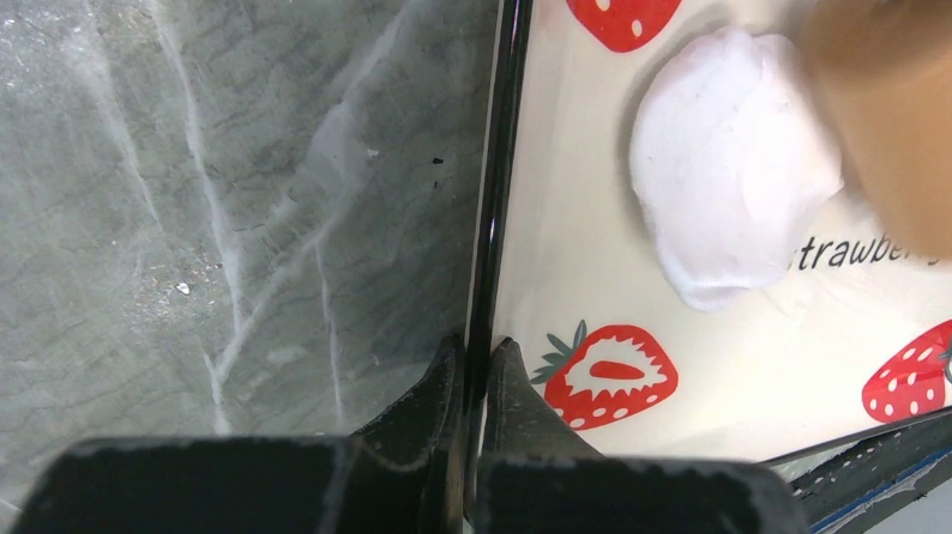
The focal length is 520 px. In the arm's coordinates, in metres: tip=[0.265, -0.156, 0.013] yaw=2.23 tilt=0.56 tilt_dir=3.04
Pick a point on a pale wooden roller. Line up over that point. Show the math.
Pale wooden roller: at (909, 59)
Going straight down, the gripper lands at: (479, 341)
Offset right in the picture ≈ 0.081 m
Offset up in the picture ≈ 0.079 m
Picture right, in the arm's axes = (cos(yaw), sin(yaw)) = (cos(2.23), sin(2.23)) = (-0.612, 0.790)
Picture up, in the arm's axes = (-sin(yaw), cos(yaw)) = (-0.790, -0.612)
Move = offset right × picture right + offset up × picture up = 0.081 × (-0.612, 0.790) + 0.079 × (-0.790, -0.612) = (-0.112, 0.016) m
New position = tip + move = (0.265, -0.156) + (-0.112, 0.016) = (0.153, -0.140) m
Distance to move = √((-0.112)² + 0.016²) = 0.113 m
Lined up before moving (within 0.02 m)? 0.113 ≥ 0.02, so no
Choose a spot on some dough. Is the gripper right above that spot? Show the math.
Dough: at (735, 155)
Going straight down, the gripper lands at: (479, 341)
Offset right in the picture ≈ 0.061 m
Offset up in the picture ≈ 0.055 m
Picture right, in the arm's axes = (cos(yaw), sin(yaw)) = (cos(2.23), sin(2.23)) = (-0.612, 0.790)
Picture up, in the arm's axes = (-sin(yaw), cos(yaw)) = (-0.790, -0.612)
Move = offset right × picture right + offset up × picture up = 0.061 × (-0.612, 0.790) + 0.055 × (-0.790, -0.612) = (-0.081, 0.015) m
New position = tip + move = (0.265, -0.156) + (-0.081, 0.015) = (0.184, -0.141) m
Distance to move = √((-0.081)² + 0.015²) = 0.082 m
Lined up (within 0.02 m)? 0.082 ≥ 0.02, so no
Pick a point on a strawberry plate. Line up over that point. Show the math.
Strawberry plate: at (859, 347)
Going straight down, the gripper lands at: (479, 341)
Offset right in the picture ≈ 0.180 m
Offset up in the picture ≈ -0.046 m
Picture right, in the arm's axes = (cos(yaw), sin(yaw)) = (cos(2.23), sin(2.23)) = (-0.612, 0.790)
Picture up, in the arm's axes = (-sin(yaw), cos(yaw)) = (-0.790, -0.612)
Move = offset right × picture right + offset up × picture up = 0.180 × (-0.612, 0.790) + (-0.046) × (-0.790, -0.612) = (-0.074, 0.170) m
New position = tip + move = (0.265, -0.156) + (-0.074, 0.170) = (0.191, 0.014) m
Distance to move = √((-0.074)² + 0.170²) = 0.185 m
Lined up before moving (within 0.02 m)? 0.185 ≥ 0.02, so no
